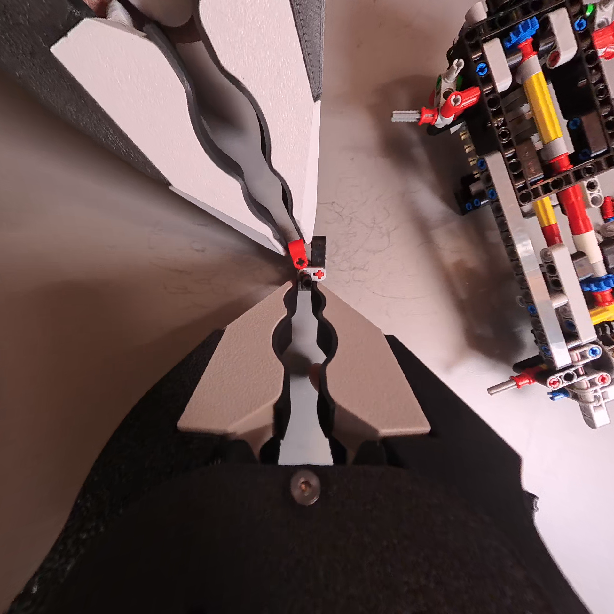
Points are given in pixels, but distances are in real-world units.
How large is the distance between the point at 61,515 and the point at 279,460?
11.5 cm

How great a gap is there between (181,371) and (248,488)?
1.70 inches

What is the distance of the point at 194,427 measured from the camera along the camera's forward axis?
0.06 meters

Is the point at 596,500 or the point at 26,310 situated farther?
the point at 596,500

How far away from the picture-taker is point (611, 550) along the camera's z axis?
6.97 inches

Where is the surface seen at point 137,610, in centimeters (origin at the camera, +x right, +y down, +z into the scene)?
(-2.4, 4.3, 3.7)

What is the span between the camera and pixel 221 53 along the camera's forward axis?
7.5 cm

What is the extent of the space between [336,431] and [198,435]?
0.04m

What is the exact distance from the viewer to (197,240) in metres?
0.15

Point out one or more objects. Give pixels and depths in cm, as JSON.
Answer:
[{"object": "small grey beam", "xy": [314, 274], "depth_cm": 14.3}]

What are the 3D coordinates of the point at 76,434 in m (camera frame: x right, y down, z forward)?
(-0.123, 0.068, 0.137)

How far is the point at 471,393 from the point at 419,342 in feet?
0.16

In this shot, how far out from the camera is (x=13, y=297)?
136 mm

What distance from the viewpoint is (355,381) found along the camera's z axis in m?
0.08

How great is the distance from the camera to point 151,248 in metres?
0.15

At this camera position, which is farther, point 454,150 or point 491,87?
point 454,150

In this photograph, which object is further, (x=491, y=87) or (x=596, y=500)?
(x=596, y=500)

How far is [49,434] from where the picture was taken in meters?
0.14
